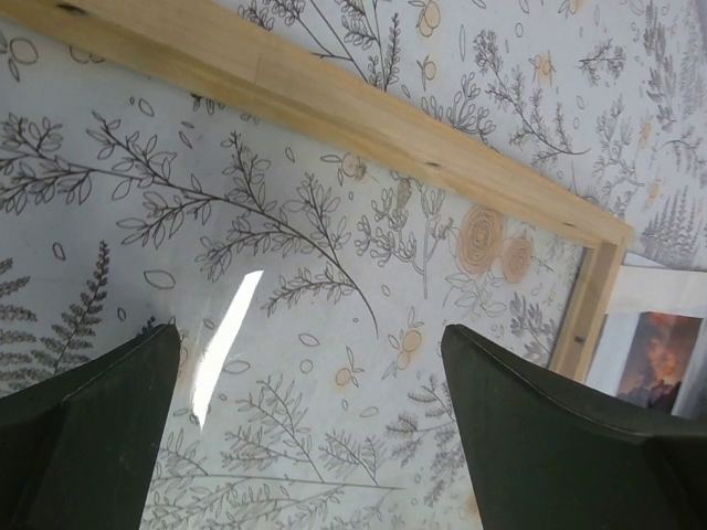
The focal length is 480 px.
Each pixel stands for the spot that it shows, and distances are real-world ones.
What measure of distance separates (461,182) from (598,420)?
0.15 meters

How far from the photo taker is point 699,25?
0.36 meters

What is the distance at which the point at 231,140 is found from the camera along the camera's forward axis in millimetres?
148

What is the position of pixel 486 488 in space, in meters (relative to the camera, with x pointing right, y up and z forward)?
(0.031, -0.053, 0.114)

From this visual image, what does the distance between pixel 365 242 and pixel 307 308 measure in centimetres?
3.6

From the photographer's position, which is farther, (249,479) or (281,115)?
(249,479)

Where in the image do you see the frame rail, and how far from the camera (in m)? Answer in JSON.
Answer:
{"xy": [347, 110], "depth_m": 0.155}

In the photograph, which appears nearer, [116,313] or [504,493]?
[504,493]

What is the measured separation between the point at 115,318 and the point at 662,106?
38.6 cm

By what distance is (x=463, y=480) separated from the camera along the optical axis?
297 millimetres

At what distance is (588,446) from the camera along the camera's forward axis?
0.239ft

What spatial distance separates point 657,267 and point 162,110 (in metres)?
0.43

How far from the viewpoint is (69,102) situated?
11.7cm

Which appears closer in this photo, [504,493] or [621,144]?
[504,493]

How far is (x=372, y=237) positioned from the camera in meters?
0.20

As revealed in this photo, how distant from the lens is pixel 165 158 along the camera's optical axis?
0.14m

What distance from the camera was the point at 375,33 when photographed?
6.90 inches

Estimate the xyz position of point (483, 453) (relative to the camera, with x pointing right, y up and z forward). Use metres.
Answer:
(0.031, -0.045, 0.116)
